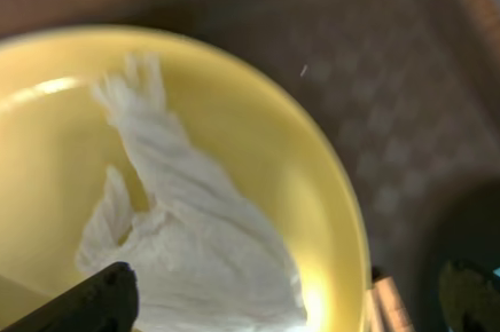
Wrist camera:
**If I'm looking through this camera, how far away is the yellow plate at (20,147) (millimetres)? Roughly is fine. Leave out the unit.**
140

**Should you shift left or right to be lined up with the yellow plate at (20,147)?**
left

